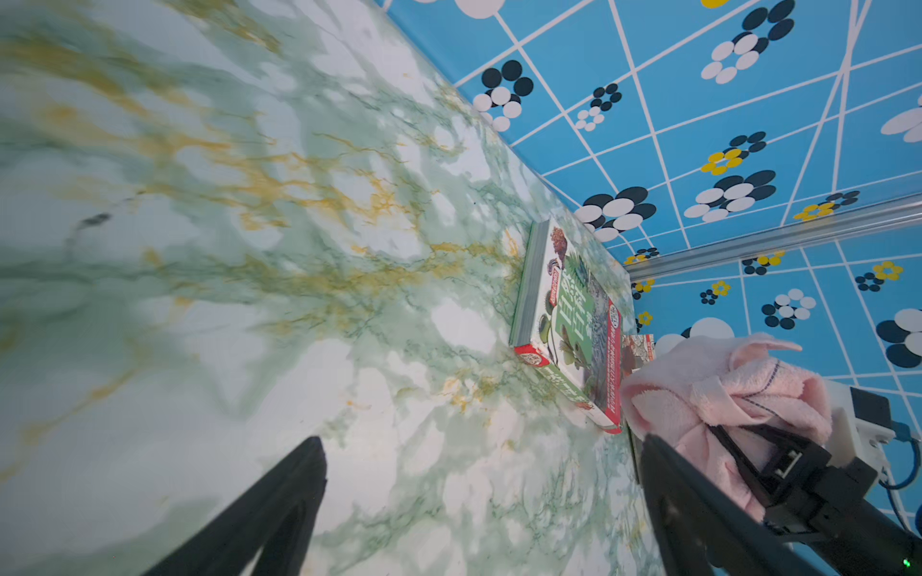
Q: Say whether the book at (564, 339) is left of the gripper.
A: no
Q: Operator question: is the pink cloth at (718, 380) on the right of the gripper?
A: yes
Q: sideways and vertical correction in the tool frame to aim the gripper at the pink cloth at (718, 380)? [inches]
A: 9.0 inches right, 5.4 inches down
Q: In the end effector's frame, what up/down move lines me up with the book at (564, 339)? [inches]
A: 5.9 inches down
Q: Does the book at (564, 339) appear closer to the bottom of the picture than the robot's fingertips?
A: no
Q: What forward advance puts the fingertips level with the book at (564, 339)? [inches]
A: 9.6 inches
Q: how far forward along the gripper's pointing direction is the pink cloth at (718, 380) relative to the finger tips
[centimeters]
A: 16.5 centimeters
